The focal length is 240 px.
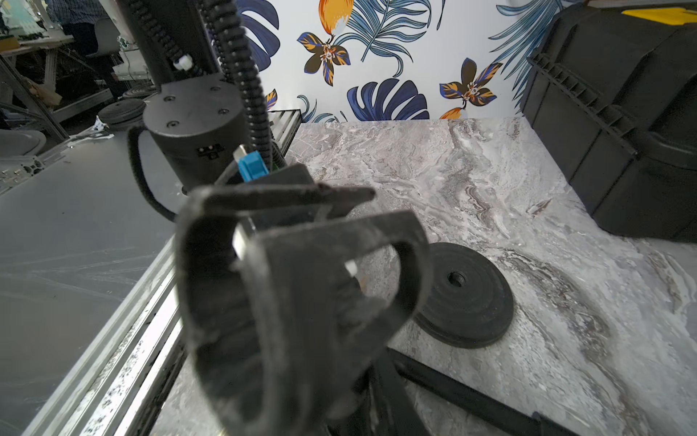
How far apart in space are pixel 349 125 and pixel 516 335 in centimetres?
47.6

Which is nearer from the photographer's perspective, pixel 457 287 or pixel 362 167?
pixel 457 287

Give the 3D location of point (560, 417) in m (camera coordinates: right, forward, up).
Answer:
(0.171, 0.186, -0.145)

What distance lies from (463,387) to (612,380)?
0.741 ft

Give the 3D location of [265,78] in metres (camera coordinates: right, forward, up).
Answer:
(-0.182, 0.612, 0.317)

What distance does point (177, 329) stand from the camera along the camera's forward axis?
25.7 cm

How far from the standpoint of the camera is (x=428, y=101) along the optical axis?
0.616 m

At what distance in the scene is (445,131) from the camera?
1.698 ft

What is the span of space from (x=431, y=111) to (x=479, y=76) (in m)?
0.120

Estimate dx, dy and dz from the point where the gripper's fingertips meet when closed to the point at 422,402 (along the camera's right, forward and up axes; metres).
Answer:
(0.068, 0.102, -0.092)

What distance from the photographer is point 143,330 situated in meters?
0.259

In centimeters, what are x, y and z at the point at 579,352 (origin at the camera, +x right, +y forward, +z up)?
(21.4, 21.5, -11.5)

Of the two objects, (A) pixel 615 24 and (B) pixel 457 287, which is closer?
(B) pixel 457 287

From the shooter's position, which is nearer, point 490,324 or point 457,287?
point 490,324

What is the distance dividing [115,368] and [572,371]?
413 millimetres

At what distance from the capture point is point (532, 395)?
0.196 meters

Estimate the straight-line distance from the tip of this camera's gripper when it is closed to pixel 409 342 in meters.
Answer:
0.163

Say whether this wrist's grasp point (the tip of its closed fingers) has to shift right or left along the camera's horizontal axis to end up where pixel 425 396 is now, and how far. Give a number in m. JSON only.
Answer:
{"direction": "right", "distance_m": 0.072}

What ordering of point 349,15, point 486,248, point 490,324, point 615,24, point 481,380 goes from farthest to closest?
point 349,15 > point 615,24 > point 486,248 > point 490,324 > point 481,380

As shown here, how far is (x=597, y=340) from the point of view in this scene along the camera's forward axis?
0.727ft

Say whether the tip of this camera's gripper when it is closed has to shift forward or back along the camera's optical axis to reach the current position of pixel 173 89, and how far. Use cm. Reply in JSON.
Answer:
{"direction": "forward", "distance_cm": 6.3}

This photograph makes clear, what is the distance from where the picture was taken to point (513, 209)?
0.345m

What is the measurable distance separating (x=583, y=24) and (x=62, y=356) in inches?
31.35

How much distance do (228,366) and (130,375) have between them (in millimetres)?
255

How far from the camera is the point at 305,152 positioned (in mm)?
501

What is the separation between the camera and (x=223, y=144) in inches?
5.53

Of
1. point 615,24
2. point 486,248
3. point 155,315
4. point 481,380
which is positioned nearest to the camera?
point 481,380
